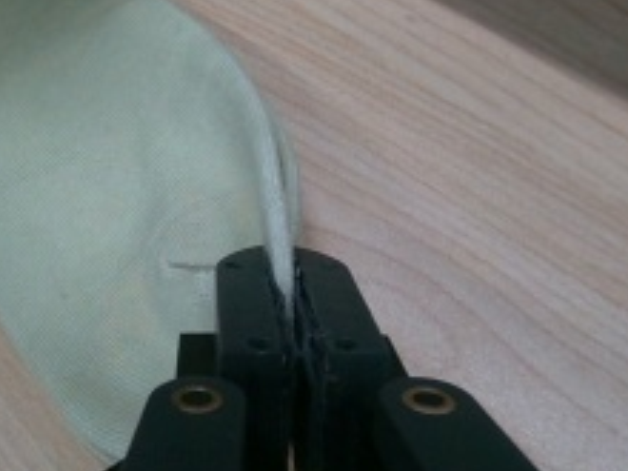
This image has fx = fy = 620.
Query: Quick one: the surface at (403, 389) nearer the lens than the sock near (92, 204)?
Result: Yes
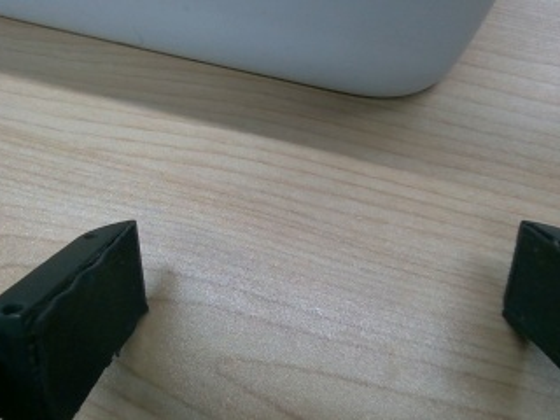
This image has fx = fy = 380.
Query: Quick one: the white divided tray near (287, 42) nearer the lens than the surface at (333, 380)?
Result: No
